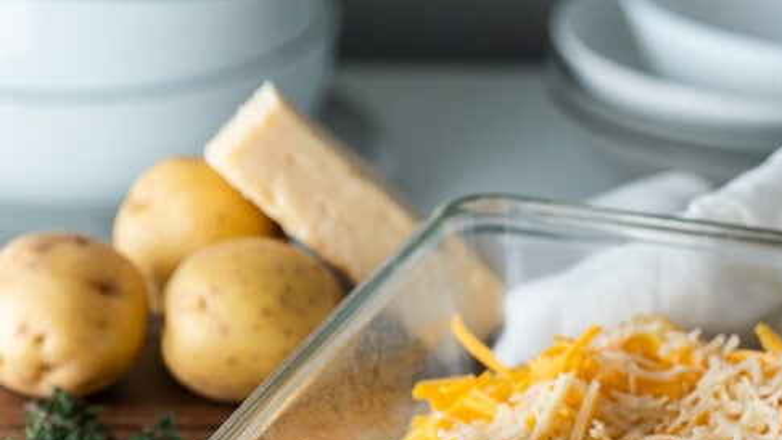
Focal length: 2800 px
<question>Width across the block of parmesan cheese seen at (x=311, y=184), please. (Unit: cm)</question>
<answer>~3.7 cm</answer>
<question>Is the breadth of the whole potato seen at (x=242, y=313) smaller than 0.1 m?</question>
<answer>Yes</answer>
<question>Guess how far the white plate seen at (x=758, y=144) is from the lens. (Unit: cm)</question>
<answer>~106.9 cm</answer>
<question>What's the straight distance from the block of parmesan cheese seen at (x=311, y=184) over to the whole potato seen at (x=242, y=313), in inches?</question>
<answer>~2.6 in</answer>
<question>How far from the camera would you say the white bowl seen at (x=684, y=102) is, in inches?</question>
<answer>~42.4 in</answer>
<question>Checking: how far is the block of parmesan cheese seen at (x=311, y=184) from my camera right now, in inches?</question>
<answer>~39.9 in</answer>
